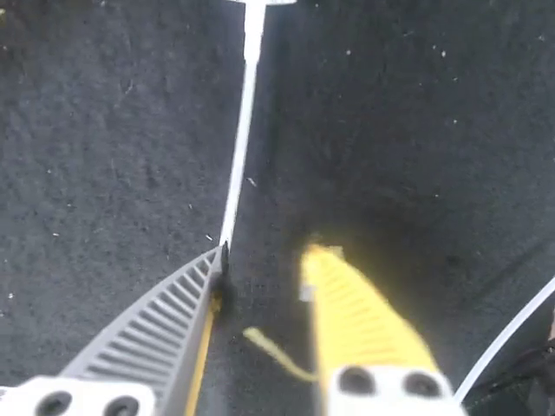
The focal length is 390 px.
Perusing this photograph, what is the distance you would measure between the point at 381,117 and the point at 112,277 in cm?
12.7

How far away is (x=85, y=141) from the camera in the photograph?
150 mm

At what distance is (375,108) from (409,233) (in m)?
0.053

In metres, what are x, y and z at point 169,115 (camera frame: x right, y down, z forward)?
(-0.037, -0.032, 0.147)

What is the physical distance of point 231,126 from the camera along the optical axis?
0.148 metres

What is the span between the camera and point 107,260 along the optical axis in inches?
6.48

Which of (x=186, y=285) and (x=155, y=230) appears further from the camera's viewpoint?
(x=155, y=230)

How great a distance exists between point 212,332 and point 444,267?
0.338 feet

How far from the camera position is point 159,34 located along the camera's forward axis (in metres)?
0.139

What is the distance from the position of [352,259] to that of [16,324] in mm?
150

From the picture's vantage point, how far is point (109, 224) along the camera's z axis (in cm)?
16.0

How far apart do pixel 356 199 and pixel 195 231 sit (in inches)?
2.61

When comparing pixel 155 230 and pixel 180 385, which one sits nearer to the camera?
pixel 180 385

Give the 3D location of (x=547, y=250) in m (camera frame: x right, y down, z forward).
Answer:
(0.116, 0.020, 0.163)

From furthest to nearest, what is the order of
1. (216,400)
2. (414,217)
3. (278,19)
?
(216,400)
(414,217)
(278,19)

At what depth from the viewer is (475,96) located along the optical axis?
14.5cm

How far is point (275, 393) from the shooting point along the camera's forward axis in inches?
7.27

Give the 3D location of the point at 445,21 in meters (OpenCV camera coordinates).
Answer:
(0.062, -0.063, 0.138)

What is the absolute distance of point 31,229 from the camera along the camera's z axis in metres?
0.161

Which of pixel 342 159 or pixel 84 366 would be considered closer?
pixel 84 366

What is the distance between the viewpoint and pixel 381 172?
6.04 inches

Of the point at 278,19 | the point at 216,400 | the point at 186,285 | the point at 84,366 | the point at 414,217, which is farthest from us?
the point at 216,400

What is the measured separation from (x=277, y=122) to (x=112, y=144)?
0.064 metres
